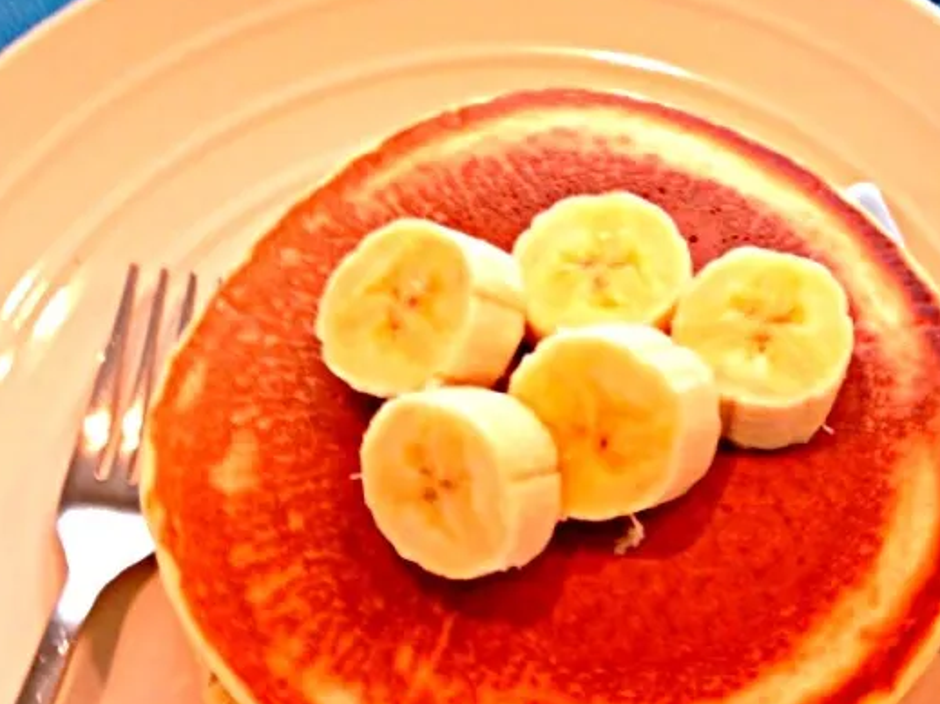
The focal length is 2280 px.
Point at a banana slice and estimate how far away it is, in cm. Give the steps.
Position in the image: (421, 310)
Edges: (316, 324), (526, 297)
Size in pixels = √((526 - 316)² + (324 - 297)²) = 212 px
Actual size ≈ 3.4 cm
Distance from the camera = focal length × actual size / size in pixels = 2280 × 3.4 / 212 = 36.6 cm
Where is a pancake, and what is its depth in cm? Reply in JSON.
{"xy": [598, 610], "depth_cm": 35.9}
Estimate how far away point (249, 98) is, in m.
0.411
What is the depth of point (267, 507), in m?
0.365
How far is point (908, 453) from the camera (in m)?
0.372
